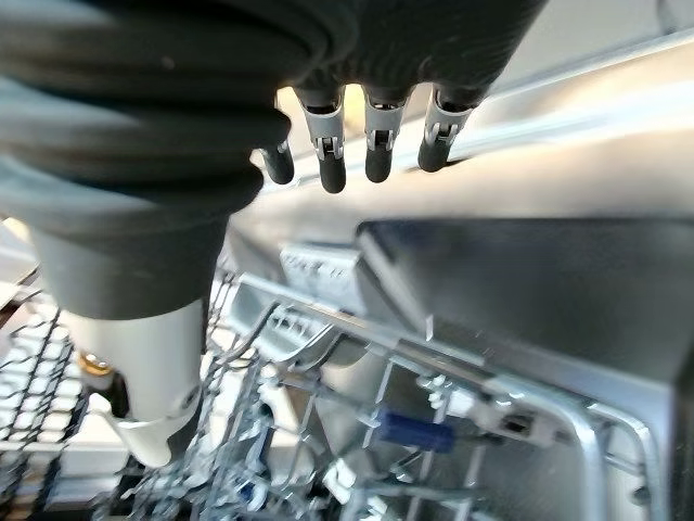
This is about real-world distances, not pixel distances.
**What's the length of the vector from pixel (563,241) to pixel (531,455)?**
7.4 centimetres

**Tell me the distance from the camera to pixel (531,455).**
11.5 centimetres

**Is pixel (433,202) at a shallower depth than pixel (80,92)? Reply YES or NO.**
NO

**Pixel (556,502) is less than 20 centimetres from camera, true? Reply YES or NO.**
YES

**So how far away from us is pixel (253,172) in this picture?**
6.4 centimetres

